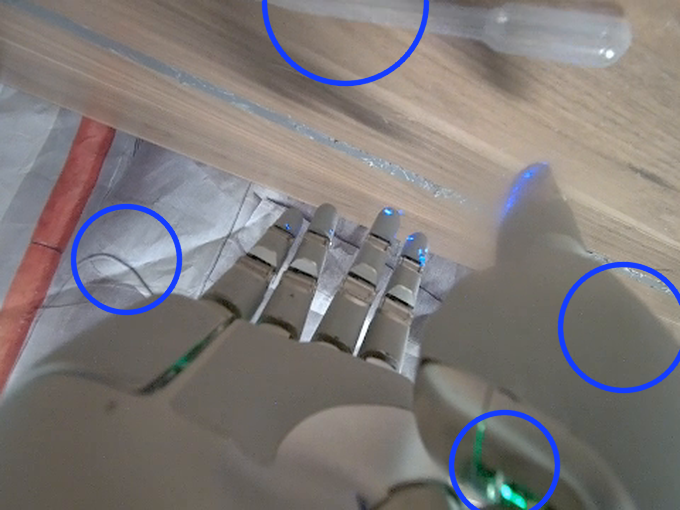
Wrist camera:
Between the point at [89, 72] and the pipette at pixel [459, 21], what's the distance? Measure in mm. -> 314
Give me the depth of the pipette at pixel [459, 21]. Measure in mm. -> 114
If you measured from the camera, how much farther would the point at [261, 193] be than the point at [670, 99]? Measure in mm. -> 382
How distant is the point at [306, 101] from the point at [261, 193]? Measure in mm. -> 309
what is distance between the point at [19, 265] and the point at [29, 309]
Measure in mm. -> 55
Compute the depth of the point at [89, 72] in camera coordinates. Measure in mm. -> 283
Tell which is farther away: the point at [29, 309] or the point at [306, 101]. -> point at [29, 309]
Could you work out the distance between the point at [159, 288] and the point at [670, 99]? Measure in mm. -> 524
